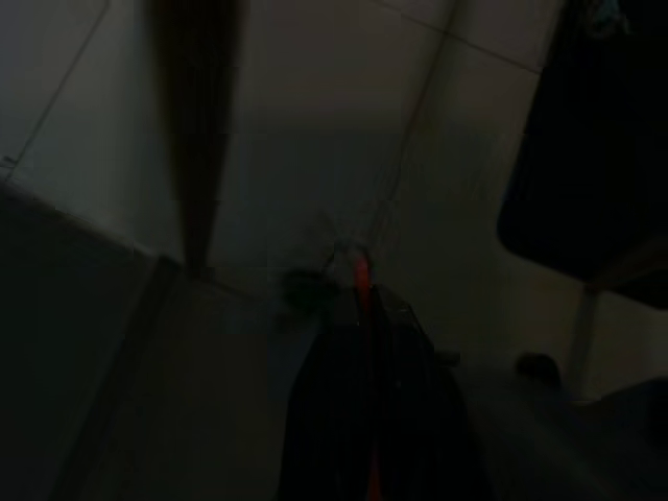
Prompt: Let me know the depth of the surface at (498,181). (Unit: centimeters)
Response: 74.3 cm.

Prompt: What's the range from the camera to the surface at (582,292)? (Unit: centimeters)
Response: 72.1 cm.

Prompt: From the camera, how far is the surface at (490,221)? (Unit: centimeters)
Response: 72.8 cm.

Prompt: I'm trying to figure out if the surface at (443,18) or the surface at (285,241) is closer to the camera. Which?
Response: The surface at (285,241).

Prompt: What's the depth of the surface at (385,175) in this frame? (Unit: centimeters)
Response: 72.4 cm.

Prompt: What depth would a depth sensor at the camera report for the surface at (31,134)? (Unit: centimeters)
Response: 71.2 cm.

